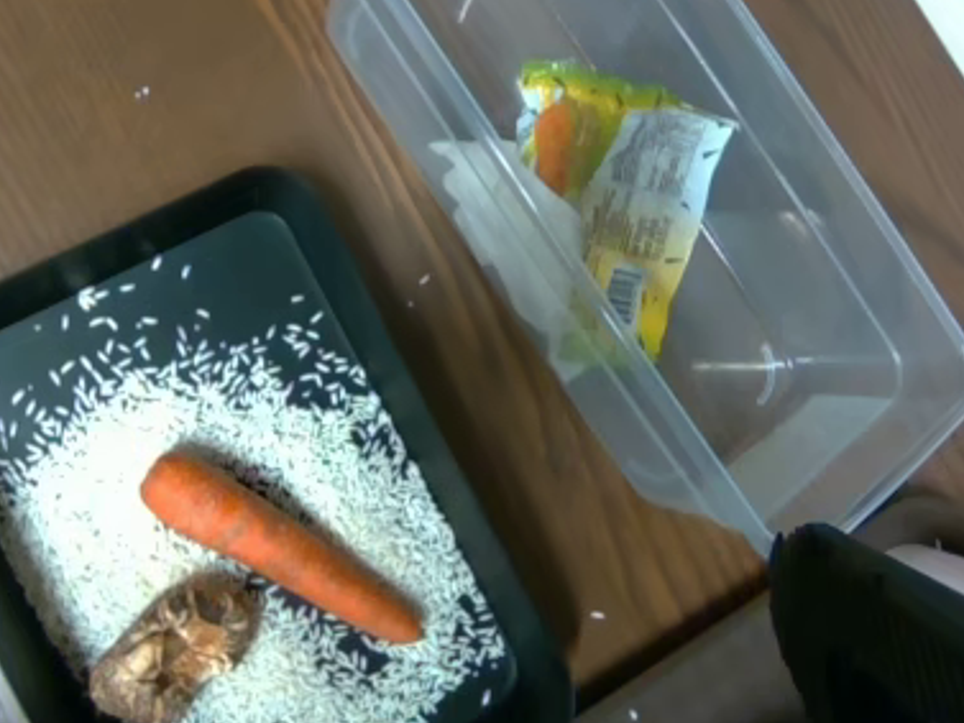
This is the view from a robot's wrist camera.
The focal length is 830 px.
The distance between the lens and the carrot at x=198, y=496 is 33.2 cm.
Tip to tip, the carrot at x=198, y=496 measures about 13.3 cm.
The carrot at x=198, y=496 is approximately 2.4 cm in width.
